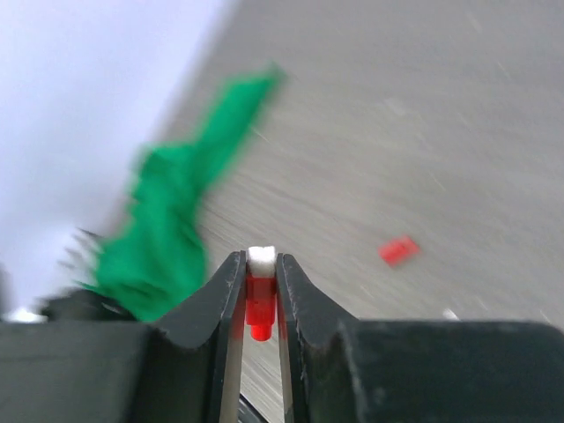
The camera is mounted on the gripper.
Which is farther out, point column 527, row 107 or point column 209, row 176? point column 209, row 176
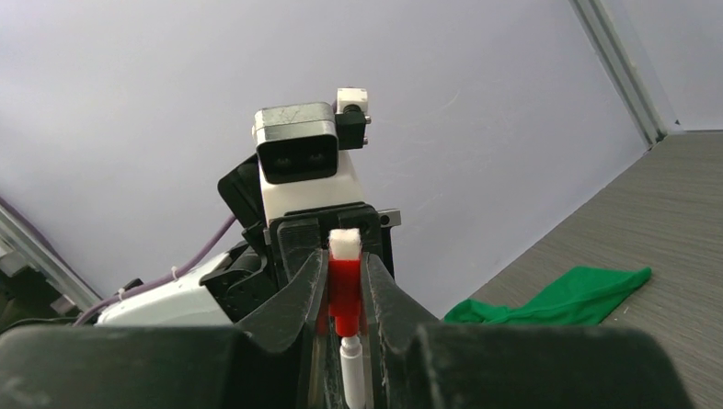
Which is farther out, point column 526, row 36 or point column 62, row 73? point column 526, row 36
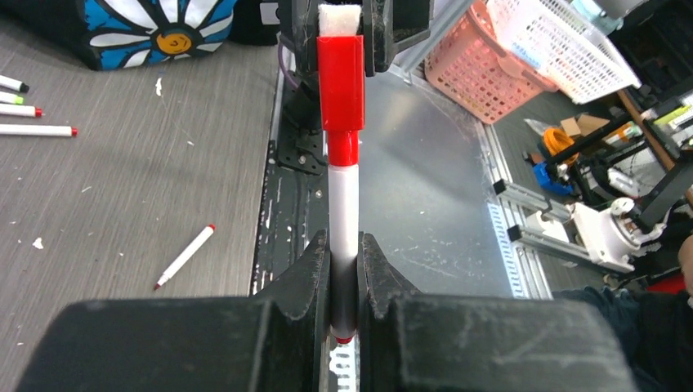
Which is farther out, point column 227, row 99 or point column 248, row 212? point column 227, row 99
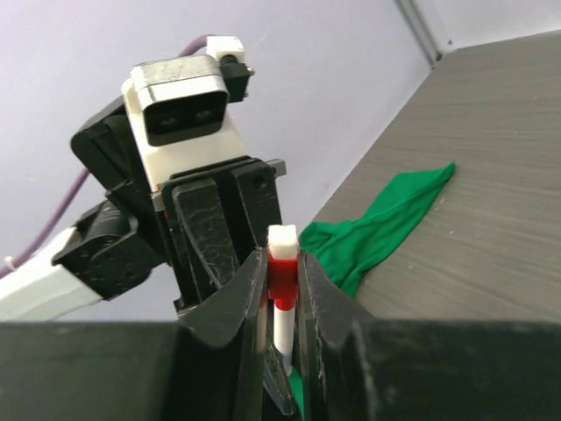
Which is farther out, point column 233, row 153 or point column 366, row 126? point column 366, row 126
